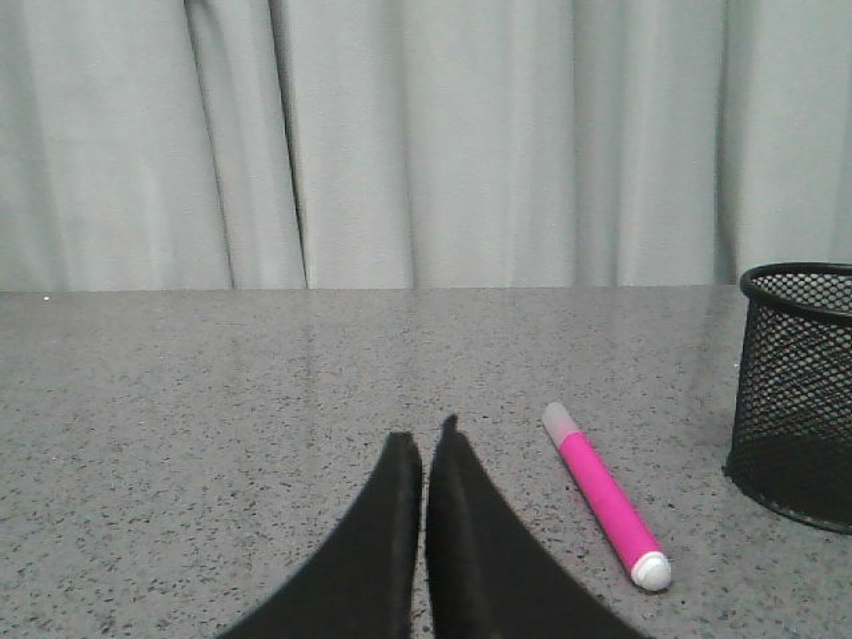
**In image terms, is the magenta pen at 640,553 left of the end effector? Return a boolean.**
false

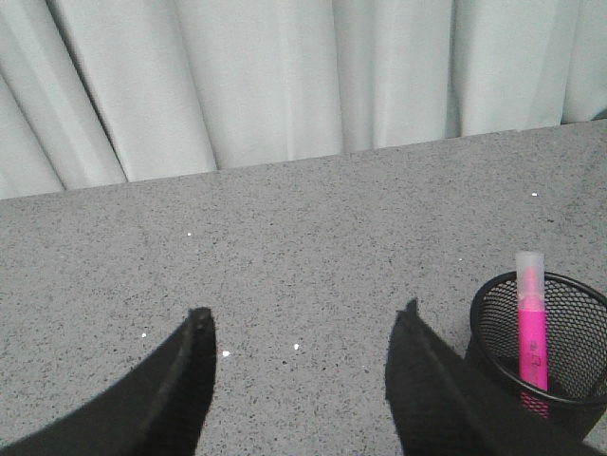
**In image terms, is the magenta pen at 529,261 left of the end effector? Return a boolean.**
false

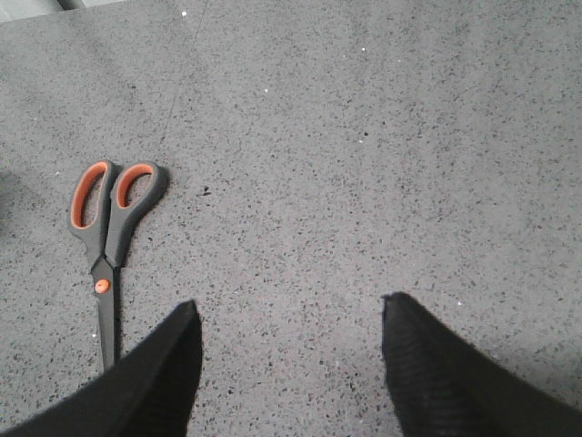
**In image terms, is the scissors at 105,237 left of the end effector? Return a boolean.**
true

